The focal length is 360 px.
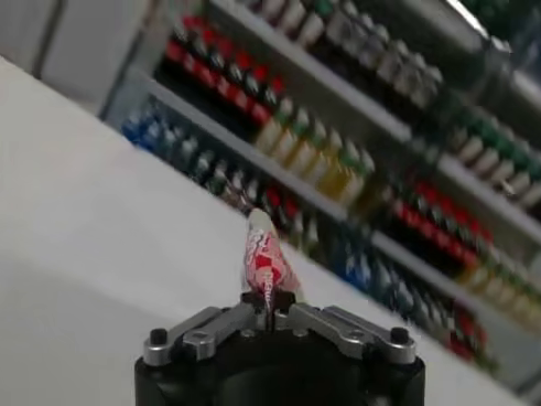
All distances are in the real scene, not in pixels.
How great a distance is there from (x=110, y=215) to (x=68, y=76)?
1.793 metres

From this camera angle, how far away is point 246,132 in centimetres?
131.4

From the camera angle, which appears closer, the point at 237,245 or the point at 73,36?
the point at 237,245

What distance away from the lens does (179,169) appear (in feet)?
4.396

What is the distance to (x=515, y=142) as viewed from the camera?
1.329 metres

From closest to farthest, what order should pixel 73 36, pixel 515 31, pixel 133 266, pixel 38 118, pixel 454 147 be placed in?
pixel 133 266, pixel 38 118, pixel 515 31, pixel 454 147, pixel 73 36

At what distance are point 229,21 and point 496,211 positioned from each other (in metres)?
1.429

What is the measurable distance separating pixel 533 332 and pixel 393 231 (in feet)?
2.429

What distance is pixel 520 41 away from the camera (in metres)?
1.097

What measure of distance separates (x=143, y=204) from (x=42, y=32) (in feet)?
5.967

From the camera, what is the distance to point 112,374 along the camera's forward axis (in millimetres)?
271

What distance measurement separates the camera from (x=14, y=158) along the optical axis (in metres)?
0.391

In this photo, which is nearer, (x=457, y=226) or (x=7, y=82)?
(x=7, y=82)

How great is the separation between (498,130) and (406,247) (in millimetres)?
517

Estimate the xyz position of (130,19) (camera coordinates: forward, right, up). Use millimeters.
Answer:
(1722, -680, 888)

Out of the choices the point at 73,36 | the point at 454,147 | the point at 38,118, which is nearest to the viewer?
the point at 38,118

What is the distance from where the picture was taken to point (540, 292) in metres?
1.494

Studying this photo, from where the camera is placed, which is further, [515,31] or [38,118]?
[515,31]

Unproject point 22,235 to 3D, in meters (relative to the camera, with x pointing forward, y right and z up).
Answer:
(0.317, -0.228, -0.030)

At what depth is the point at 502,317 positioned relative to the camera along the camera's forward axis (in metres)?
1.513

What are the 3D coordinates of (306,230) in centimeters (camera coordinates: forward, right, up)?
(146.6, 14.2, -10.8)

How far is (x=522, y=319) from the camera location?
1.531 metres

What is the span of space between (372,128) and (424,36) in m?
0.376
